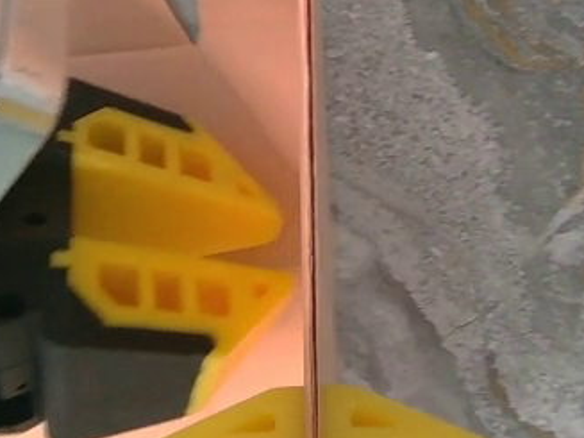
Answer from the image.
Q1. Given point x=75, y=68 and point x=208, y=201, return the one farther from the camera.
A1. point x=75, y=68

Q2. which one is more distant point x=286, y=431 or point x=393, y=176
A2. point x=393, y=176

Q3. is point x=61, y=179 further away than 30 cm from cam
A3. no

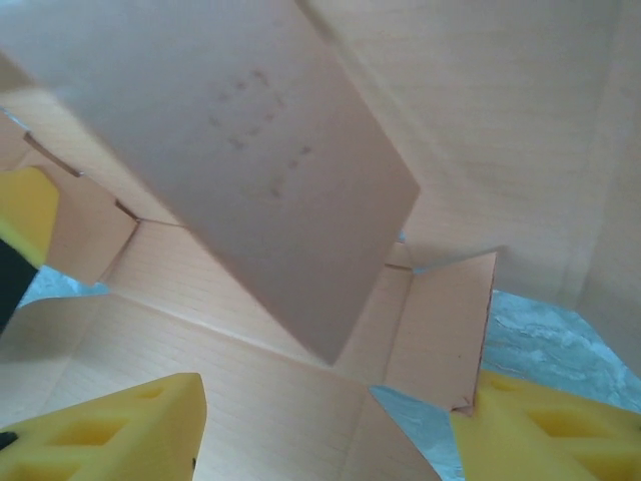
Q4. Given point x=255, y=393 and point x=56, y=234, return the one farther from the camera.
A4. point x=56, y=234

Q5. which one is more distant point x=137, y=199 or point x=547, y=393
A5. point x=137, y=199

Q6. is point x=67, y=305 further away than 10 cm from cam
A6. yes

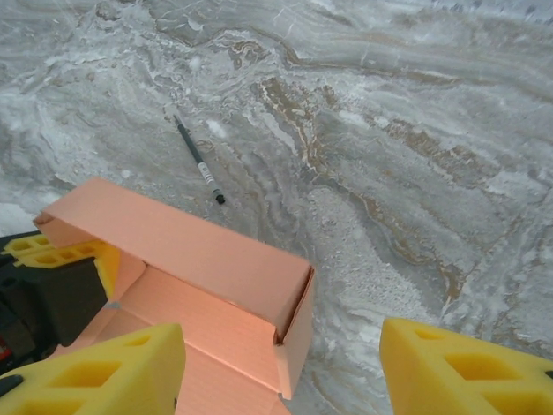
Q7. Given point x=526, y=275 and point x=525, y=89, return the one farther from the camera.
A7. point x=525, y=89

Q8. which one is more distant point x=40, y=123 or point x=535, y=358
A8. point x=40, y=123

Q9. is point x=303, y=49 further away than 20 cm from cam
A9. yes

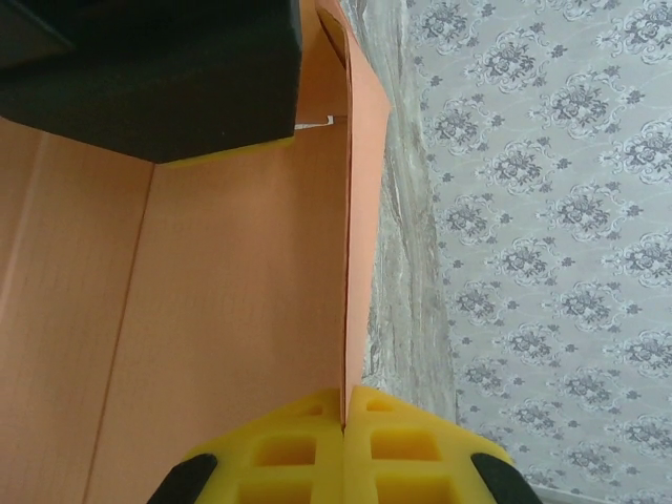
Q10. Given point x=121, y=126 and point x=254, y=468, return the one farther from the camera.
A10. point x=121, y=126

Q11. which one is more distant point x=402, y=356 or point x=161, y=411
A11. point x=402, y=356

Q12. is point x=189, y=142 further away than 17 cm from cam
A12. no

